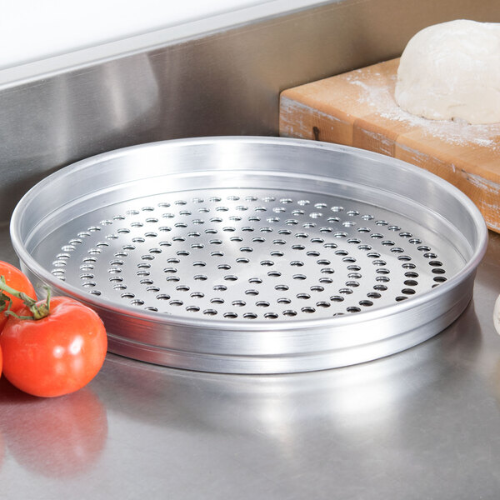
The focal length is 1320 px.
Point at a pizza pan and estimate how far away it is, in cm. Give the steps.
Position in the image: (254, 250)
Edge pixels: (11, 233), (477, 263)
Span in pixels = √((477 - 11)² + (263 - 233)²) = 467 px
Real span ≈ 34.7 cm
Distance from the camera = focal length · real span / span in pixels = 1320 · 34.7 / 467 = 98.1 cm
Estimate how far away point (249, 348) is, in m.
0.829
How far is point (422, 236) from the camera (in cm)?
100.8
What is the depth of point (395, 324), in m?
0.847
